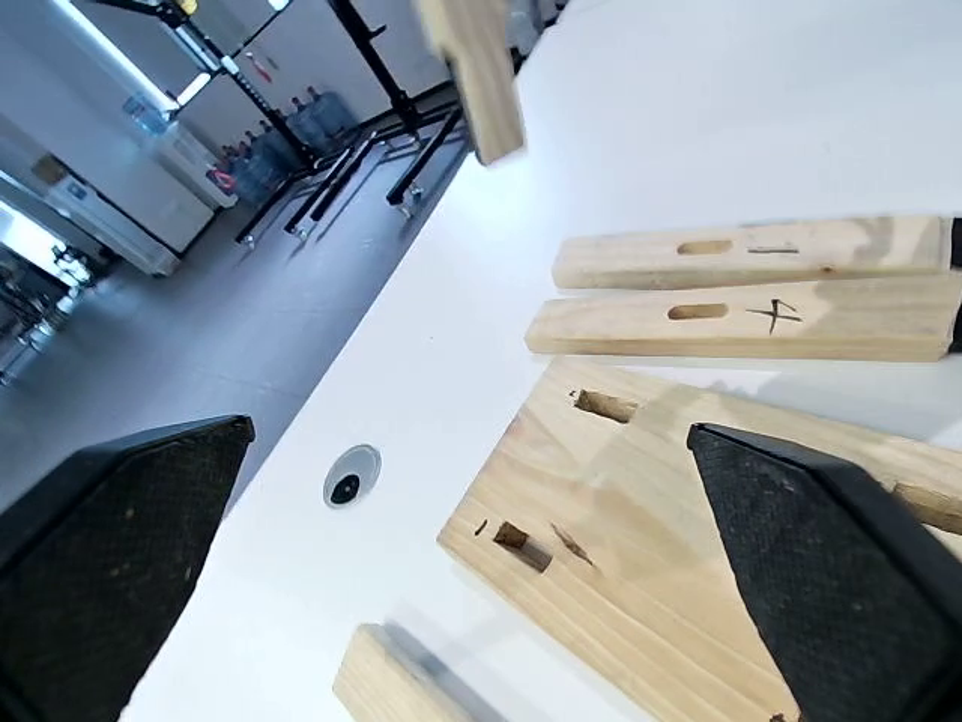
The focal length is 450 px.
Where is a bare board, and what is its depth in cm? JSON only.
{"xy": [896, 316], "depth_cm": 20.4}
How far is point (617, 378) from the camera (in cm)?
26.2
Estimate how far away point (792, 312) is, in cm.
23.0
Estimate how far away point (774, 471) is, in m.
0.066
